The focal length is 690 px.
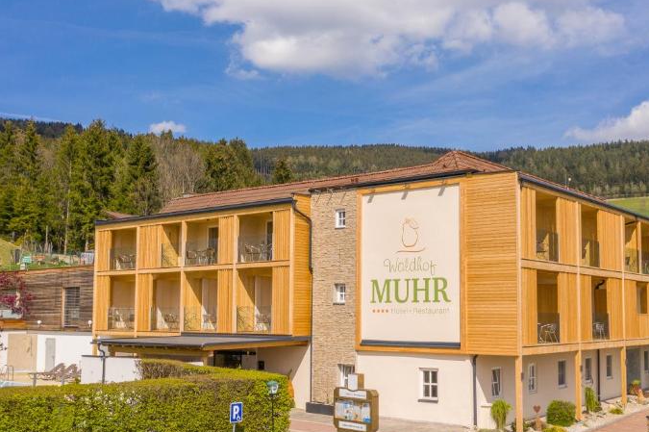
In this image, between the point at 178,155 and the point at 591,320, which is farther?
the point at 178,155

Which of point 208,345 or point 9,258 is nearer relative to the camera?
point 208,345

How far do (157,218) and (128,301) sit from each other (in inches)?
238

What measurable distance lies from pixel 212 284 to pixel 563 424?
1698cm

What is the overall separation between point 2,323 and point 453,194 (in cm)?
2973

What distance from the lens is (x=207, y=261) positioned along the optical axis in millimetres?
31206

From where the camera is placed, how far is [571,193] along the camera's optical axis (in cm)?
2423

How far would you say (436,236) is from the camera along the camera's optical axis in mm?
23527

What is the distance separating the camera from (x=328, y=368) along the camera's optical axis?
26138mm

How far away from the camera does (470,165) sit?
28428mm

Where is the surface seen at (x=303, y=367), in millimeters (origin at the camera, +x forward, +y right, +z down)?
(27063, -823, 5955)

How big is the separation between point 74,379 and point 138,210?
1301 inches

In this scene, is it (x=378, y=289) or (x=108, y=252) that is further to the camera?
(x=108, y=252)

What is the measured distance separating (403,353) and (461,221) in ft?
16.8

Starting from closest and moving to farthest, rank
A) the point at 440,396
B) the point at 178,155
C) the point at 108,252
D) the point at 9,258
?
the point at 440,396 < the point at 108,252 < the point at 9,258 < the point at 178,155

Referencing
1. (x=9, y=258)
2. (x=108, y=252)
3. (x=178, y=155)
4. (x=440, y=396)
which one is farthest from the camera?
(x=178, y=155)

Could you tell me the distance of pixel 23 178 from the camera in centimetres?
7831

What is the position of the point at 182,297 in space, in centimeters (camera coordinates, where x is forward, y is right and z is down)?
(3134, -633, 368)

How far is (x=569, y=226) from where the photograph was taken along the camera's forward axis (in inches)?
958

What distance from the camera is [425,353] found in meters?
23.3

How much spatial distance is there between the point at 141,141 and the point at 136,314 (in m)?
38.6

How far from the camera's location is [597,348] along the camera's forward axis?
25.5 meters

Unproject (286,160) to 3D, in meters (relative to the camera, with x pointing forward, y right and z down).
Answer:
(73.60, -3.98, -5.84)
